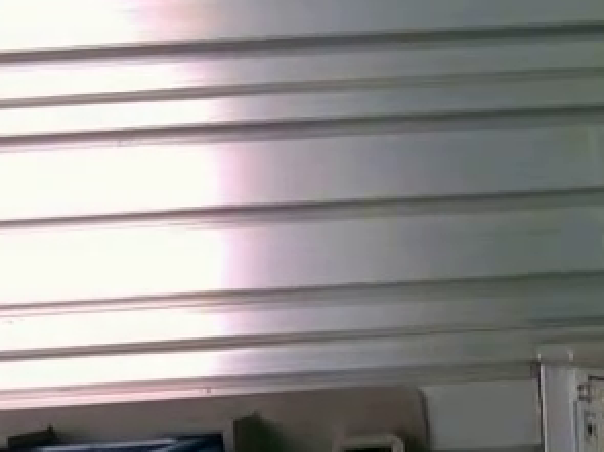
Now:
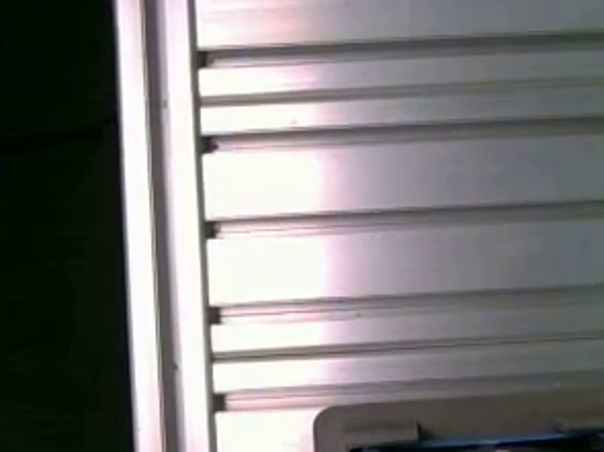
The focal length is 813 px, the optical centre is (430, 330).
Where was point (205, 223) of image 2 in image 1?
out of view
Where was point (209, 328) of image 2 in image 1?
out of view
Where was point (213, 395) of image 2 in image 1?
out of view
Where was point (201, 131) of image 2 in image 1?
out of view
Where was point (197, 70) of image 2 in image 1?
out of view
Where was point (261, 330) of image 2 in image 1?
out of view
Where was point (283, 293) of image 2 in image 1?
out of view
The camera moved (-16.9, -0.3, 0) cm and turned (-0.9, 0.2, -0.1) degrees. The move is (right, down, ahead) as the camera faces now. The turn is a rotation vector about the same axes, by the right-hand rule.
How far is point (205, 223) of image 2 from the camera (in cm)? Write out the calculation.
In image 1: out of view, so can't triangulate
Estimated depth ≈ 37.6 cm
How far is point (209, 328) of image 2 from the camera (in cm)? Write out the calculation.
In image 1: out of view, so can't triangulate
Estimated depth ≈ 37.4 cm
